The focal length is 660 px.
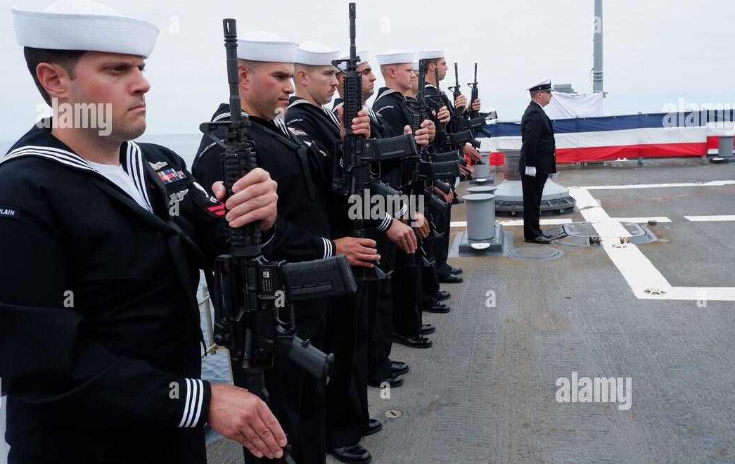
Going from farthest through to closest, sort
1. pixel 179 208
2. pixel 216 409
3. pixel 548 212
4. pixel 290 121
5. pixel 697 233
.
pixel 548 212, pixel 697 233, pixel 290 121, pixel 179 208, pixel 216 409

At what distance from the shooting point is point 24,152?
5.79ft

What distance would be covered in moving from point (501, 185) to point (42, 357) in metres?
10.1

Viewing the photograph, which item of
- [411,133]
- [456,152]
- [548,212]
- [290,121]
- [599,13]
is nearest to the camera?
[290,121]

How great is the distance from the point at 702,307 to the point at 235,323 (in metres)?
5.15

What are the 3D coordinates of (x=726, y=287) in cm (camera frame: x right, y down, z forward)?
(358, 55, 642)

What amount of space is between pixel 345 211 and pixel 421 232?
132 cm

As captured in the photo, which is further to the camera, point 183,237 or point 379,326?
point 379,326

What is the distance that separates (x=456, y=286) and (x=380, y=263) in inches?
100

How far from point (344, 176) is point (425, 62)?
121 inches

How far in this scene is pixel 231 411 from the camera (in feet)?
5.88

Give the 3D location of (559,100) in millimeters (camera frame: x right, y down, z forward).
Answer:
(5166, -3546, 17538)

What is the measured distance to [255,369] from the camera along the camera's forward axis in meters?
2.12

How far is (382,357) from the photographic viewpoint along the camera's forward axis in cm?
476

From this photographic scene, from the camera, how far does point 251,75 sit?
318 centimetres

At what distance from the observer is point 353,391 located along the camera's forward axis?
381 cm

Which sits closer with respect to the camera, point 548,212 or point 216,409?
point 216,409

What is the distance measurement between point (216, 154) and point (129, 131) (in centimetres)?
89

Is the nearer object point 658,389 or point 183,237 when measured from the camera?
point 183,237

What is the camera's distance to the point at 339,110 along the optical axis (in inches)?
198

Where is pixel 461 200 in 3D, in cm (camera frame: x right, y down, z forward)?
(179, -60, 1253)

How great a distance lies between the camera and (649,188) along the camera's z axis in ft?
42.8

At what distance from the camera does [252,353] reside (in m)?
2.10
